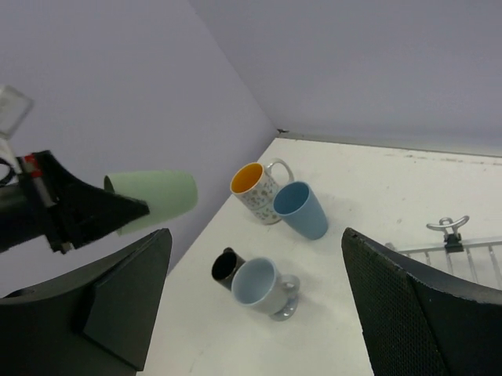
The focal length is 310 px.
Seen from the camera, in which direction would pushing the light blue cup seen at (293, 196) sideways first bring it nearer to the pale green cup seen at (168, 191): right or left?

left

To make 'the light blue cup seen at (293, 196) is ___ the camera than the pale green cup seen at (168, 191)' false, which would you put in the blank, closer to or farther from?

closer to

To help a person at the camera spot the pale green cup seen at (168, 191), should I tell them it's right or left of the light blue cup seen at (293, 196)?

left

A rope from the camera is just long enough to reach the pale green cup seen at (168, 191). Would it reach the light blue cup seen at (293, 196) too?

no

